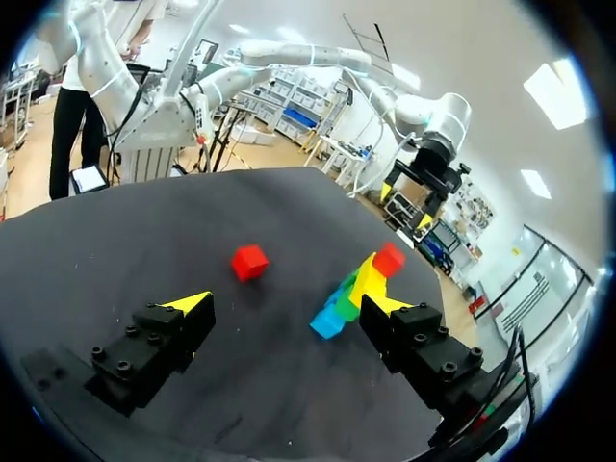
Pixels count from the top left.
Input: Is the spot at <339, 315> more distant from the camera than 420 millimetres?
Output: no
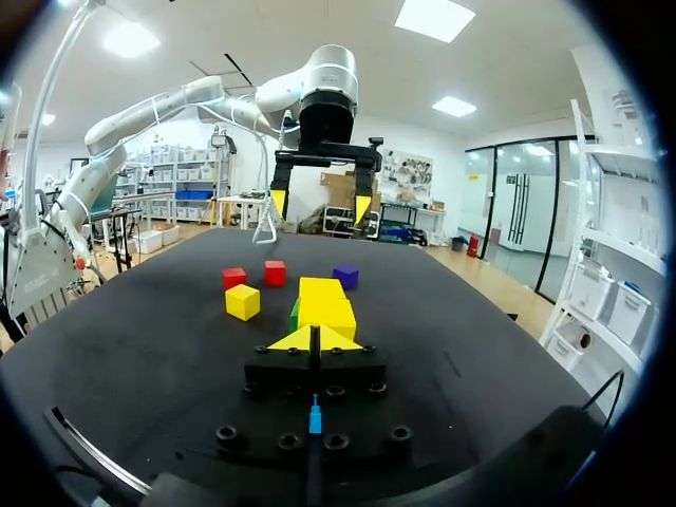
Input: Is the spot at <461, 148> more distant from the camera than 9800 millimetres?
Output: no
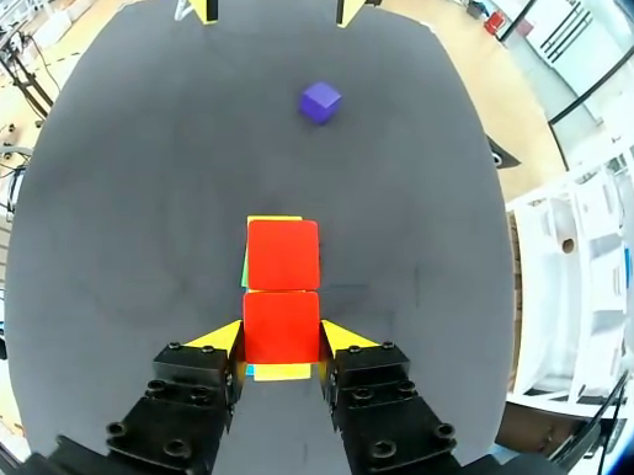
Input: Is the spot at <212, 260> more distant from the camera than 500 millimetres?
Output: no
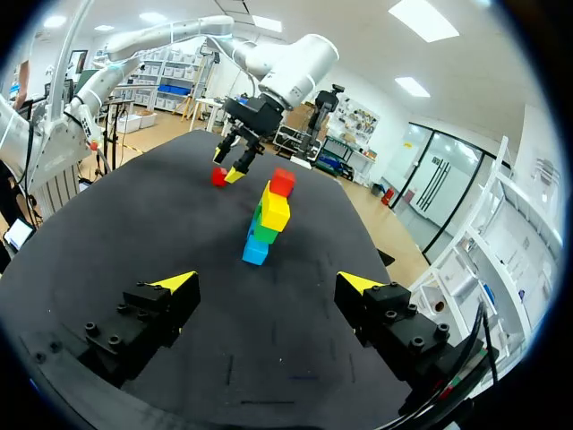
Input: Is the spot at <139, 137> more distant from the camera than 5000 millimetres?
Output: no
